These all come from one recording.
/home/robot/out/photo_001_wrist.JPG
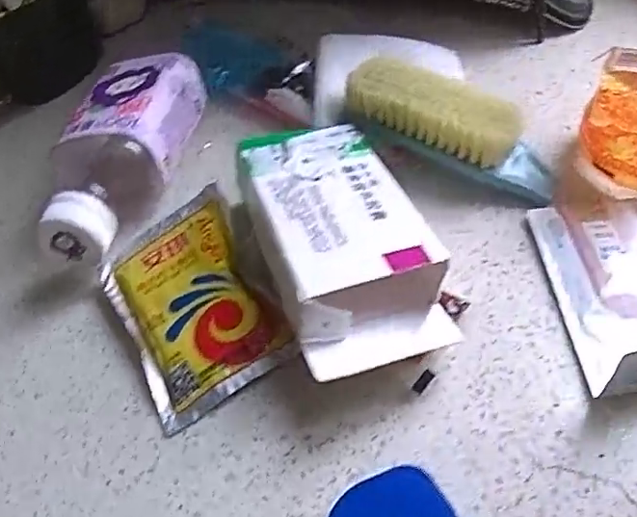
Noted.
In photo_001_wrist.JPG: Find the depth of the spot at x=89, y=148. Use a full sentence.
The z-distance from the camera to the spot at x=89, y=148 is 272 mm.
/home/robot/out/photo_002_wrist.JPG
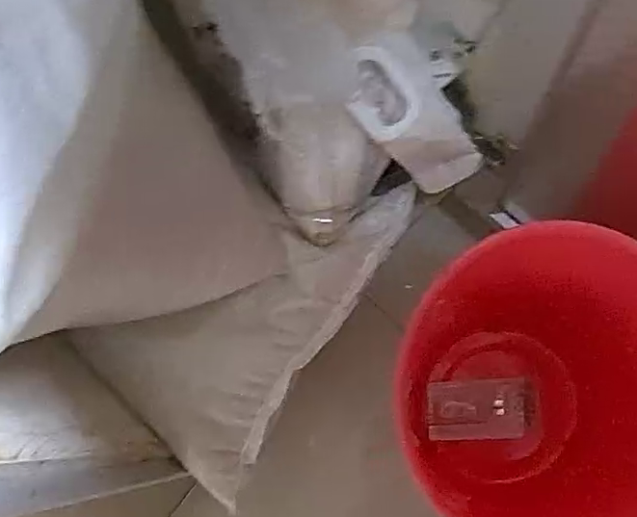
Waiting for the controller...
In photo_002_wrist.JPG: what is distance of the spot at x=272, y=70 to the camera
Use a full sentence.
The picture puts the spot at x=272, y=70 at a depth of 291 mm.
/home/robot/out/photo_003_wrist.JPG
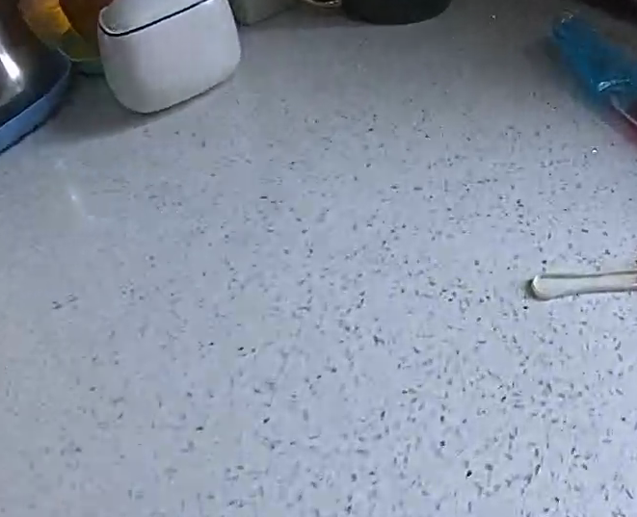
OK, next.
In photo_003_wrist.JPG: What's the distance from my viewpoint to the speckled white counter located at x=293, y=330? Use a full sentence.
The distance between the lens and the speckled white counter located at x=293, y=330 is 232 mm.
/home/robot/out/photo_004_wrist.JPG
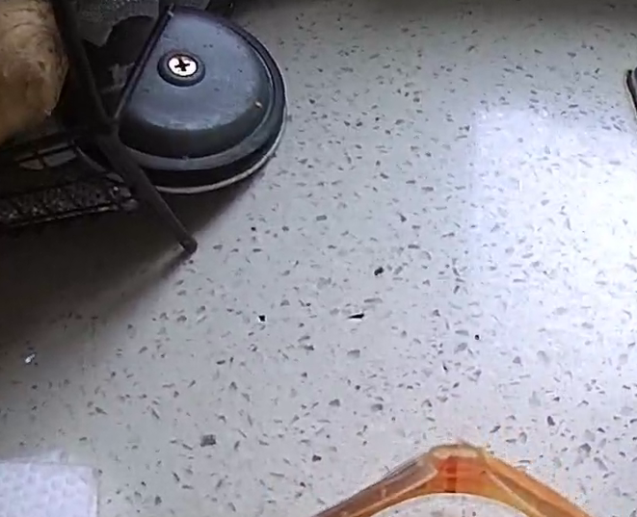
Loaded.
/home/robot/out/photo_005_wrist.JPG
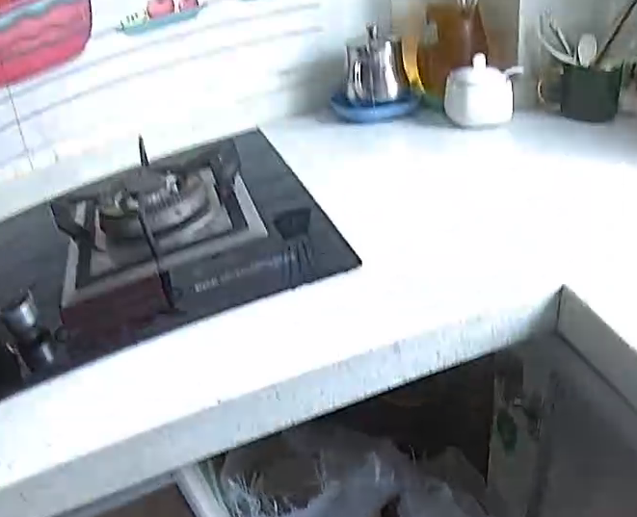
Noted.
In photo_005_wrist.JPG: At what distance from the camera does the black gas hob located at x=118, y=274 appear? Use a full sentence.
The depth of the black gas hob located at x=118, y=274 is 533 mm.
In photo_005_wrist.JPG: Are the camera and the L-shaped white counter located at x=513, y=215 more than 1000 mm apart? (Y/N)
N.
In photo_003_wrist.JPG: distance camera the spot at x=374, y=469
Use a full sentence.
The distance between the lens and the spot at x=374, y=469 is 188 mm.
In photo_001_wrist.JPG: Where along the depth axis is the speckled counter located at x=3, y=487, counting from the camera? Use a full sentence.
The range from the camera to the speckled counter located at x=3, y=487 is 222 mm.
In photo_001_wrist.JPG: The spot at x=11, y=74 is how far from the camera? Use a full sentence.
The picture puts the spot at x=11, y=74 at a depth of 393 mm.
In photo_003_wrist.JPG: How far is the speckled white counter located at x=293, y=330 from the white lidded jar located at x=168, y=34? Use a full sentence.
The white lidded jar located at x=168, y=34 lies at a distance from the speckled white counter located at x=293, y=330 of about 197 mm.
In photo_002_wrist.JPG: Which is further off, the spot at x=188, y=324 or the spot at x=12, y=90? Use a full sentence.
Seen from the camera, of the spot at x=188, y=324 and the spot at x=12, y=90 the further one is the spot at x=188, y=324.
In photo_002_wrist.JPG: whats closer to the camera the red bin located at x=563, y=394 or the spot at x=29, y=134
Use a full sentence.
The nearer to the camera, of the red bin located at x=563, y=394 and the spot at x=29, y=134, is the spot at x=29, y=134.
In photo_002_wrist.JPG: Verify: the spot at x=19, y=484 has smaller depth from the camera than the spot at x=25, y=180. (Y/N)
N.
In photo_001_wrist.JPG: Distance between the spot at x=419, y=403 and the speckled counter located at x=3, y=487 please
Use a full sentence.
The actual distance between the spot at x=419, y=403 and the speckled counter located at x=3, y=487 is close to 184 mm.
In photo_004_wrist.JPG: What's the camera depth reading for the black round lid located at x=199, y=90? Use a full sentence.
Along the camera's viewing axis, the black round lid located at x=199, y=90 is 181 mm out.
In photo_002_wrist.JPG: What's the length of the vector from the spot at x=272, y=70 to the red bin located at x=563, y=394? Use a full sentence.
In the real scene, the spot at x=272, y=70 and the red bin located at x=563, y=394 are separated by 379 mm, point to point.
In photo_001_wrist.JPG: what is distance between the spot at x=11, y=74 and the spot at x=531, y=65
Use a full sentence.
The segment joining the spot at x=11, y=74 and the spot at x=531, y=65 has a length of 363 mm.
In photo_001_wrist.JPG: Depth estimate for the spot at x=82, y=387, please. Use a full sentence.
Seen from the camera, the spot at x=82, y=387 lies at a depth of 243 mm.
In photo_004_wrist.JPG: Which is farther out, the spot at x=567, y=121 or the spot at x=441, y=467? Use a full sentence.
Of the spot at x=567, y=121 and the spot at x=441, y=467, the one farther from the camera is the spot at x=567, y=121.
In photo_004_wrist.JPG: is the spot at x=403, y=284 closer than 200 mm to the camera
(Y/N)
Y.
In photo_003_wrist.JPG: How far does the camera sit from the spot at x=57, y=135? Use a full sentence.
The picture puts the spot at x=57, y=135 at a depth of 369 mm.
